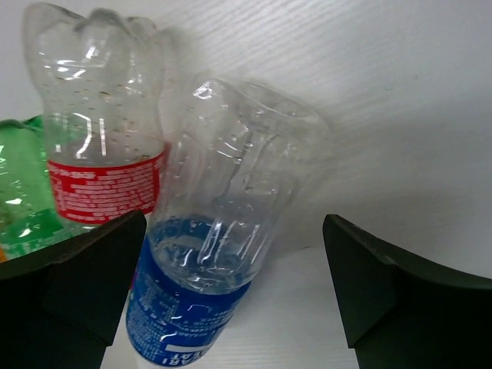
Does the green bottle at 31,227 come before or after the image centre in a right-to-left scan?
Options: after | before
after
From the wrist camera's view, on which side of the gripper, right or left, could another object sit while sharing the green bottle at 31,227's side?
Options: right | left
left
